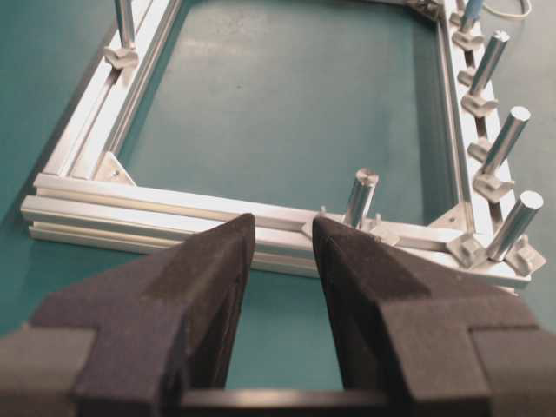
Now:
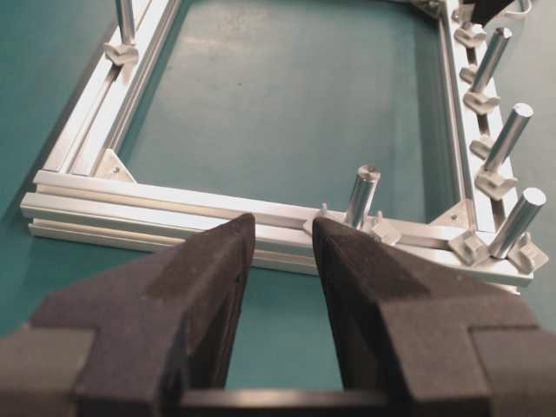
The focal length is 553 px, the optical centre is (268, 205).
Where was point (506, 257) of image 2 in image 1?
[504, 259]
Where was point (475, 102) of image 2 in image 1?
[473, 106]
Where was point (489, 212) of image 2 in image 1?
[487, 214]
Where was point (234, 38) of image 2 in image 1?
[233, 41]
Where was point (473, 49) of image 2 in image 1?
[471, 52]
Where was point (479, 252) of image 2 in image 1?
[477, 254]
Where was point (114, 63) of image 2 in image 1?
[113, 67]
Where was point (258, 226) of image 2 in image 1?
[258, 228]
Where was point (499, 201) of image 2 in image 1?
[497, 203]
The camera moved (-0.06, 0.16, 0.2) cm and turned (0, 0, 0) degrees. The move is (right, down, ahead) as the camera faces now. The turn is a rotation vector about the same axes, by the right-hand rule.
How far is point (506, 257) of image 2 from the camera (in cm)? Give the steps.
Same point in image 1: (504, 259)
Lens distortion: small
Corrected for the turn = (504, 259) rotated by (0, 0, 0) degrees = (504, 259)
Shift in x = 504 - 506 = -2 px, too small to triangulate
Depth by eye ≈ 32.9 cm
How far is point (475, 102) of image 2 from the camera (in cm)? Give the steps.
Same point in image 1: (473, 106)
Lens distortion: small
Corrected for the turn = (473, 106) rotated by (0, 0, 0) degrees = (473, 106)
Shift in y = 106 - 102 = 4 px, too small to triangulate
Depth by eye ≈ 41.1 cm
